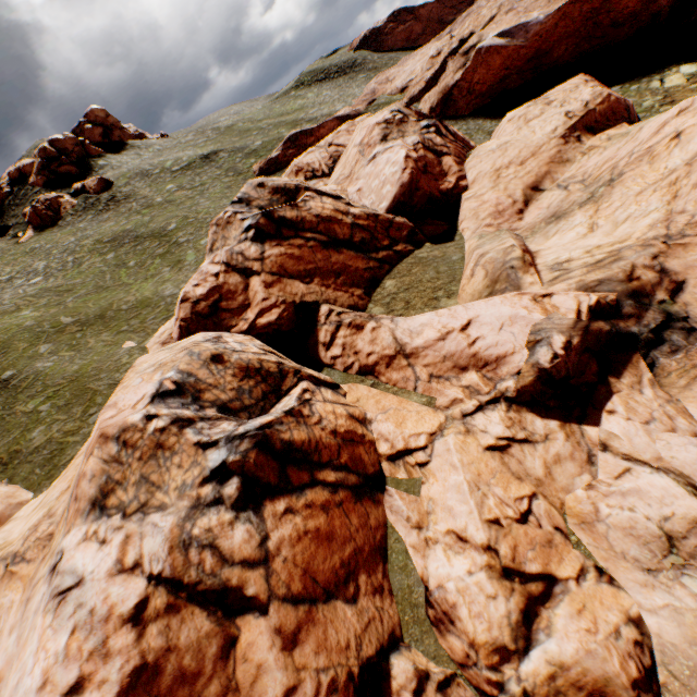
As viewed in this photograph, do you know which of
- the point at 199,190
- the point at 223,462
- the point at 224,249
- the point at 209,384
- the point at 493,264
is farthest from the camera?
the point at 199,190

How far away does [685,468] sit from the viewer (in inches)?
401

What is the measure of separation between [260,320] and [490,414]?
12.5 m

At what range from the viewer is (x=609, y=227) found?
17.1 m

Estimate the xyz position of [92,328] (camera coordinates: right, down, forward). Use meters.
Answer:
(-19.86, -1.56, 26.98)

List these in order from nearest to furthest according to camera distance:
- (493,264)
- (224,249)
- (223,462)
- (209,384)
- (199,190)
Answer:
(223,462), (209,384), (493,264), (224,249), (199,190)

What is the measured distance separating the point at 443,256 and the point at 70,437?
24695 mm

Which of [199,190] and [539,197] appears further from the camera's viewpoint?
[199,190]

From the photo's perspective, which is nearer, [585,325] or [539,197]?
[585,325]

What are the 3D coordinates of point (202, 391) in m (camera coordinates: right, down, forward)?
(-5.36, 1.57, 12.76)

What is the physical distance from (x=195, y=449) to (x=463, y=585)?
8.79 meters

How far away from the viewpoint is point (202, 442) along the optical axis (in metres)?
10.7

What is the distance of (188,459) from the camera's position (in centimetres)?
1046

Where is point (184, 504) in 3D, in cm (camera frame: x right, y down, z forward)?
(-459, 438, 976)

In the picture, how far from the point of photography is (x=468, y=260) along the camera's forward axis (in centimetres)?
2041

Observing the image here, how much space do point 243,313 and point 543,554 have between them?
17214 millimetres

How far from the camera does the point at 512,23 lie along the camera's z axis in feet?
118

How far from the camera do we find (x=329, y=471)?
39.8 ft

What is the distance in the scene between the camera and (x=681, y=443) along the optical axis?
35.0ft

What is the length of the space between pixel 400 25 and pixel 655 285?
84.0 metres

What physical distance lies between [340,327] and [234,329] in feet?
19.5

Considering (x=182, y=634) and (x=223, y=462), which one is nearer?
(x=182, y=634)

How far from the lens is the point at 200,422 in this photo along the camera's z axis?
1162 cm
